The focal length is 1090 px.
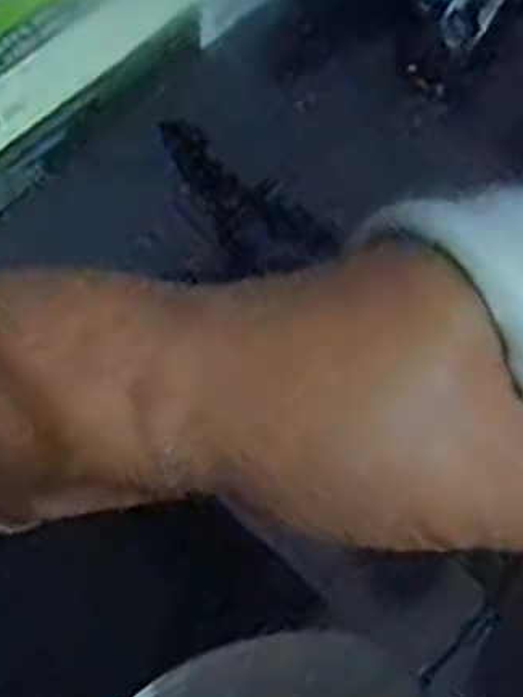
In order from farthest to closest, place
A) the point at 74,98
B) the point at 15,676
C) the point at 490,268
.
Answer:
the point at 15,676 → the point at 74,98 → the point at 490,268

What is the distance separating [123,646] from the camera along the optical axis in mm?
485

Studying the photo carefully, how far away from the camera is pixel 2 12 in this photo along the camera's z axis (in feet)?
1.216

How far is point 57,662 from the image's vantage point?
18.58 inches

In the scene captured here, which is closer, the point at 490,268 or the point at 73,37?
the point at 490,268

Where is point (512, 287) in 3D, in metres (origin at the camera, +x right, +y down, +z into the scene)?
(0.046, -0.011, 0.202)

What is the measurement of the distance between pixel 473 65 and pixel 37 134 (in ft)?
0.490

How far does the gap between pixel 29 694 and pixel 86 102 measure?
0.256 metres

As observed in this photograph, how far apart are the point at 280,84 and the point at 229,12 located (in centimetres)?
3.6

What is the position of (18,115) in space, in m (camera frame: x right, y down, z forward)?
(-0.077, -0.073, 0.350)

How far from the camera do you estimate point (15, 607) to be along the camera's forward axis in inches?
18.50

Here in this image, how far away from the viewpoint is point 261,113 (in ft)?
1.374

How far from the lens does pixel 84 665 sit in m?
0.477

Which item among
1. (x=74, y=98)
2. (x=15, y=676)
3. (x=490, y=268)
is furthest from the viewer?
(x=15, y=676)

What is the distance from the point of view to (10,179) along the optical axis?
0.354 metres

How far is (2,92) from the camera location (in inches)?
13.94

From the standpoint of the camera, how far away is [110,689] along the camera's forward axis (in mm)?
478

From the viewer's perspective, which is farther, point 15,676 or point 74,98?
point 15,676

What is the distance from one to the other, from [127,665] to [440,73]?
0.935 feet

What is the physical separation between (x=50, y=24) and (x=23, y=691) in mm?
274

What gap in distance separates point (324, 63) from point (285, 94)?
0.061 ft

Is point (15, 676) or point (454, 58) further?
point (15, 676)

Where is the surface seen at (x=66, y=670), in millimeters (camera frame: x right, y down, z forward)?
(-87, 144, 473)
